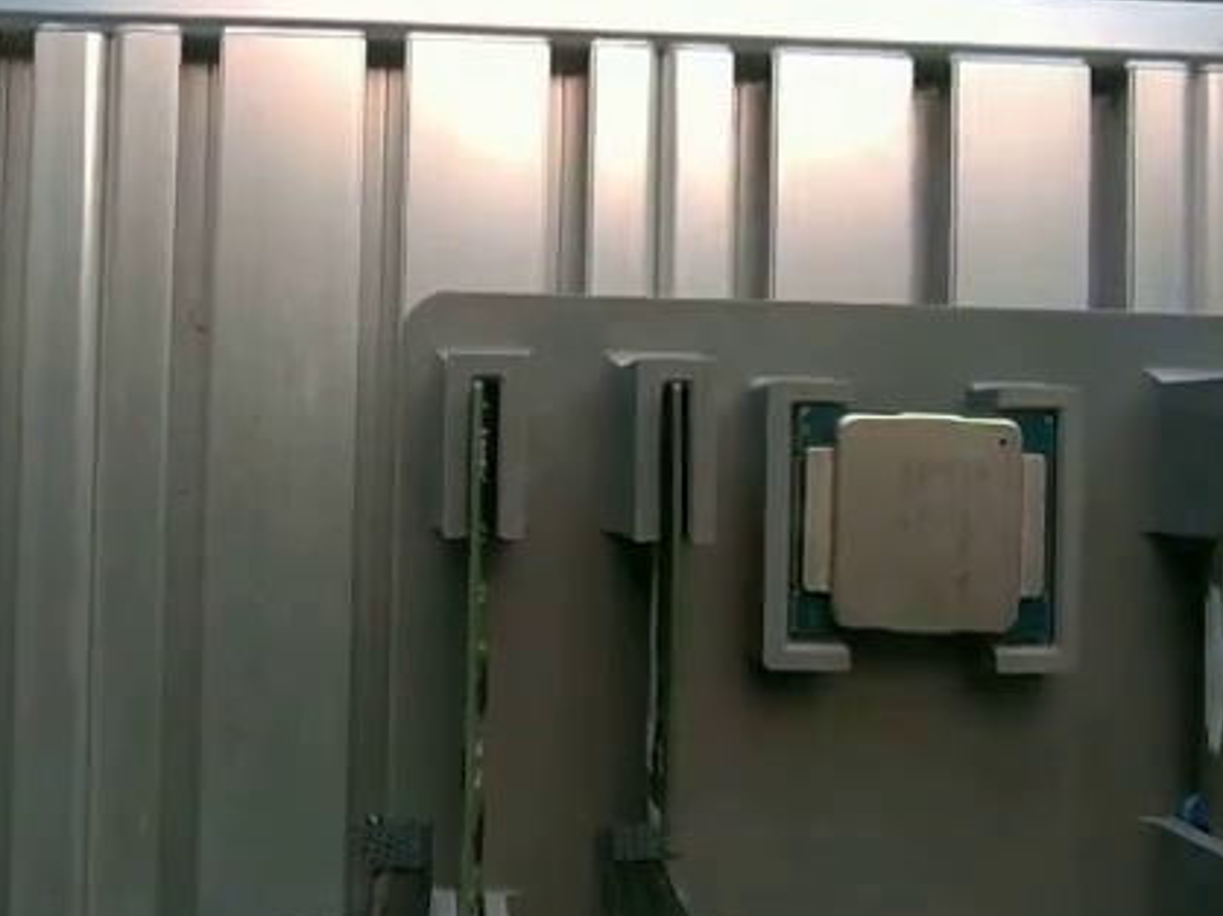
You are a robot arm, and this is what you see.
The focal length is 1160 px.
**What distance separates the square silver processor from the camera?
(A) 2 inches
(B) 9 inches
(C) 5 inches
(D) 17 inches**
(B)

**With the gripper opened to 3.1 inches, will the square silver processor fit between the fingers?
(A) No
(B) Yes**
(B)

